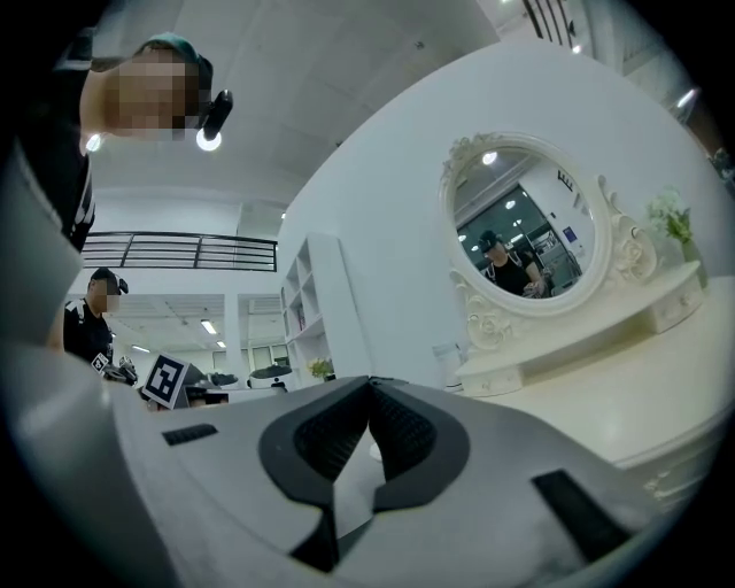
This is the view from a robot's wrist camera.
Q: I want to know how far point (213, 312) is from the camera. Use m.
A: ~3.18 metres
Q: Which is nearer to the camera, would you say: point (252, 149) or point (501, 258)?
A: Point (501, 258)
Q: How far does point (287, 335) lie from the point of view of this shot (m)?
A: ~1.63 metres
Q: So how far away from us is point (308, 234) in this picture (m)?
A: ~1.21 metres
